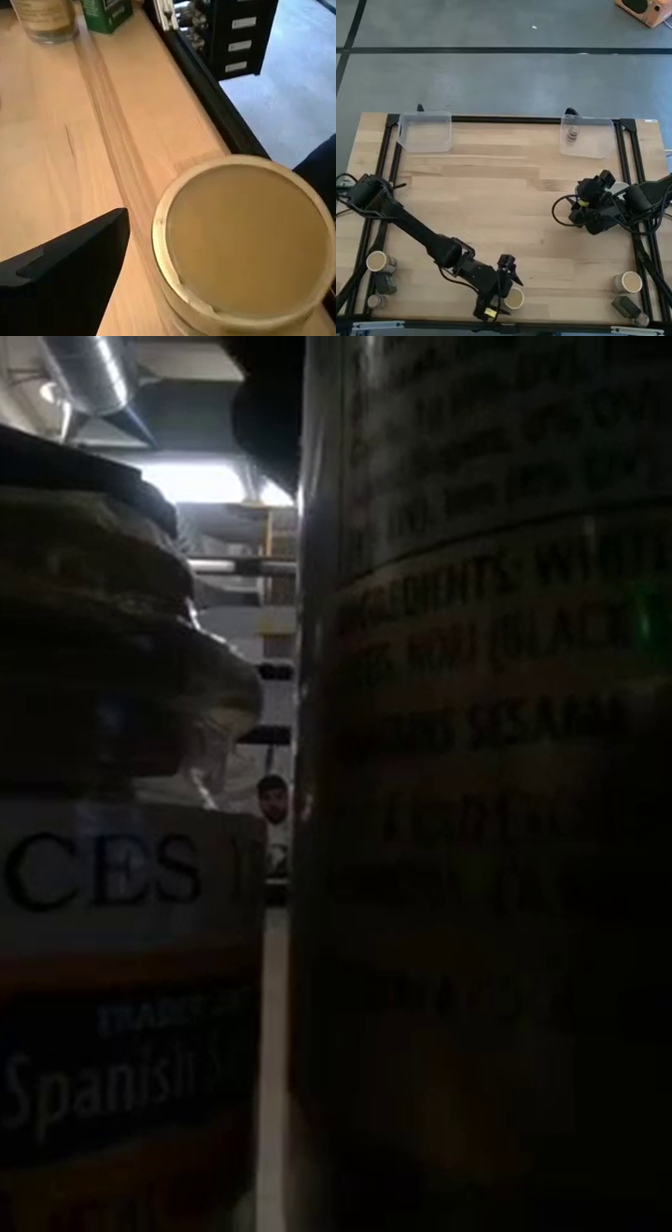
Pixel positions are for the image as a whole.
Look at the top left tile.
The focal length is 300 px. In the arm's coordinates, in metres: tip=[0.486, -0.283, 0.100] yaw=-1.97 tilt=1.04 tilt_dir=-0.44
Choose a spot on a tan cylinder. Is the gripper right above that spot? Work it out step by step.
Tan cylinder: at (242, 240)
Spot straight below the gripper: (233, 224)
Gap right in the image: about 0.001 m
Gap up in the image: about -0.012 m
Image right, in the arm's axes = (cos(yaw), sin(yaw)) = (cos(-1.97), sin(-1.97)) = (-0.389, -0.921)
Image up, in the arm's axes = (-sin(yaw), cos(yaw)) = (0.921, -0.389)
Move = gap right * image right + gap up * image up = 0.001 * (-0.389, -0.921) + (-0.012) * (0.921, -0.389) = (-0.011, 0.004) m
New position = tip + move = (0.486, -0.283) + (-0.011, 0.004) = (0.475, -0.279) m
Distance to move = sqrt((-0.011)^2 + 0.004^2) = 0.012 m
Lined up (within 0.02 m)? 0.012 < 0.02, so yes
